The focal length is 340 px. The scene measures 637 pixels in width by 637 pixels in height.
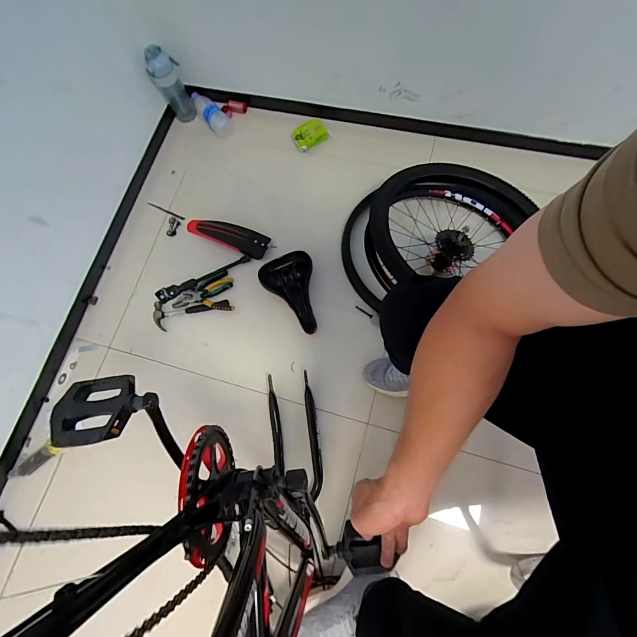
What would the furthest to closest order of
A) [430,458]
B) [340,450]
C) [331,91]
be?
[331,91], [340,450], [430,458]

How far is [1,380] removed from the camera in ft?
2.808

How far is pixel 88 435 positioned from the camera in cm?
37.1

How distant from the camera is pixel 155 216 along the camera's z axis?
1.091 metres

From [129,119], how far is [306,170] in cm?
56.5

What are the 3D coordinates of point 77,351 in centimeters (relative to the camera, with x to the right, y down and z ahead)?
(-71.4, 9.9, 101.5)

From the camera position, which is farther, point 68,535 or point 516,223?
point 516,223

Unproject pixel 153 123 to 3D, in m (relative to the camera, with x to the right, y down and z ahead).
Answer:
(-0.541, -0.640, 1.126)

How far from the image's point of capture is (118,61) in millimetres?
918

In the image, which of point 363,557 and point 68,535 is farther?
point 363,557

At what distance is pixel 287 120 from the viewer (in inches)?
43.78

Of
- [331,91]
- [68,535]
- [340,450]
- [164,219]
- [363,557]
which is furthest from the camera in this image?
[164,219]

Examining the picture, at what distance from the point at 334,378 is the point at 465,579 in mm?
550

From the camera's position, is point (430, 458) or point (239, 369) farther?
point (239, 369)

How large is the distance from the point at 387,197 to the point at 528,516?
2.966 feet

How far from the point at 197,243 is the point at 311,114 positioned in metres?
0.564

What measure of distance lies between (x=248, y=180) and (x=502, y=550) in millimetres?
1267

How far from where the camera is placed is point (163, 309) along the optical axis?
1.016m

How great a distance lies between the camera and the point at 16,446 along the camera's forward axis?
97.3 centimetres

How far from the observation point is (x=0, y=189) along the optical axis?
2.509ft

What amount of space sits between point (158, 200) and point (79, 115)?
0.276 metres

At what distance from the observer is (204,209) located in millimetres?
1137

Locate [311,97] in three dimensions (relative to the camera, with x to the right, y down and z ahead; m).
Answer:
(-0.021, -0.677, 1.048)
